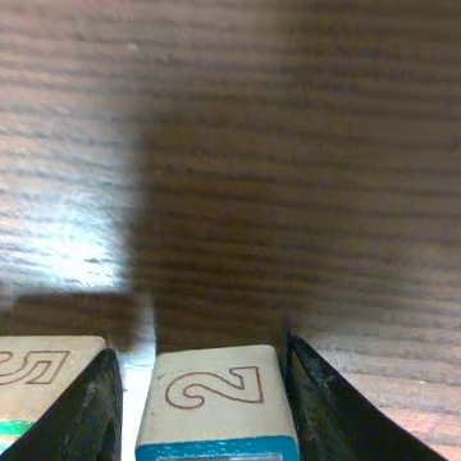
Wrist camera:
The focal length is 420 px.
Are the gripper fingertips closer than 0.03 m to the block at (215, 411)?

Yes

